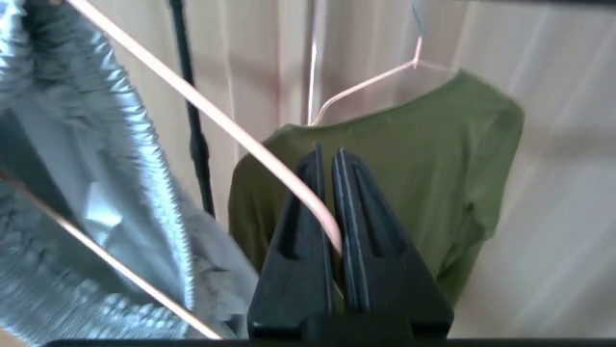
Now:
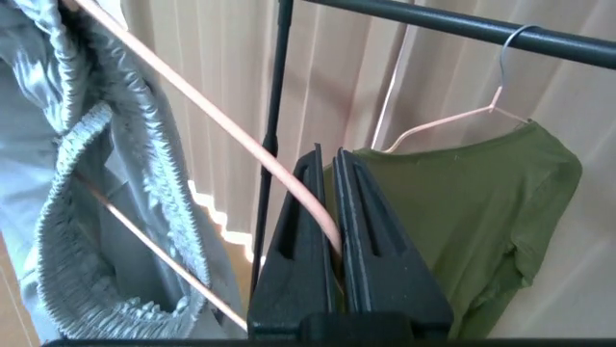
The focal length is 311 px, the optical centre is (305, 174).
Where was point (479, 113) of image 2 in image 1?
[405, 69]
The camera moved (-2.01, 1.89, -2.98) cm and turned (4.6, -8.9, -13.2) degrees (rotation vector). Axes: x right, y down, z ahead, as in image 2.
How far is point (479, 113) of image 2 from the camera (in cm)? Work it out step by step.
Same point in image 1: (405, 69)
Lens distortion: small
Corrected for the turn = (405, 69) rotated by (-4.6, 8.9, 13.2) degrees = (479, 122)
Parallax in y = 122 - 113 = 9 px, too small to triangulate
Depth ≈ 56.1 cm
